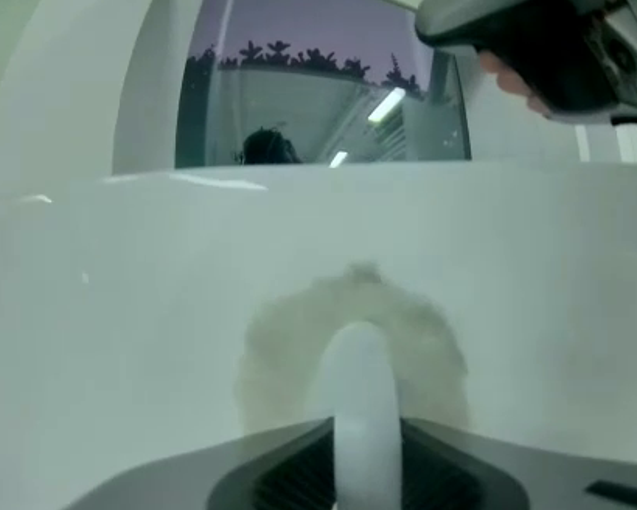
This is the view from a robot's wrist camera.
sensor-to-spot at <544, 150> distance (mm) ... 438
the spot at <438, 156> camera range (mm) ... 822
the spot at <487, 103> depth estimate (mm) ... 592
